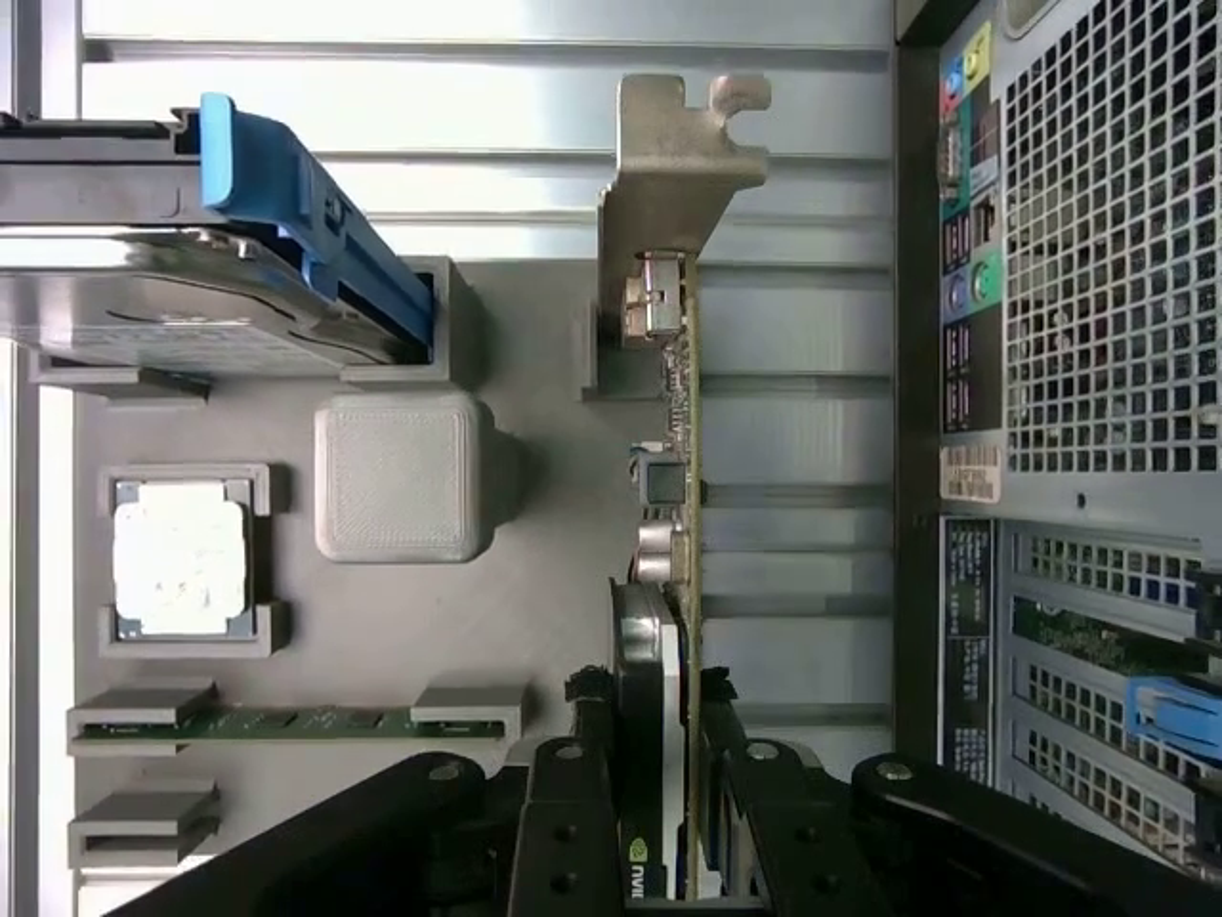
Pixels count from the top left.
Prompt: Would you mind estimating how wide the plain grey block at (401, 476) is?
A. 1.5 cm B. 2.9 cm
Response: B.

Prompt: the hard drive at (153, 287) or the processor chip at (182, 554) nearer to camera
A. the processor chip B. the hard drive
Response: B.

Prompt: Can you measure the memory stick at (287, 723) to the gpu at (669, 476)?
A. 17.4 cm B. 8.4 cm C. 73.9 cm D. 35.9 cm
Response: A.

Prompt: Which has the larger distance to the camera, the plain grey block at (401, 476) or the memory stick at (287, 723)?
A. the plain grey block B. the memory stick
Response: B.

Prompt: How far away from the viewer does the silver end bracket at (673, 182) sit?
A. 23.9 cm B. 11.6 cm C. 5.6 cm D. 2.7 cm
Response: B.

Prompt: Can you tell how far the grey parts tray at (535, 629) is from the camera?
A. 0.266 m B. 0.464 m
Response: A.

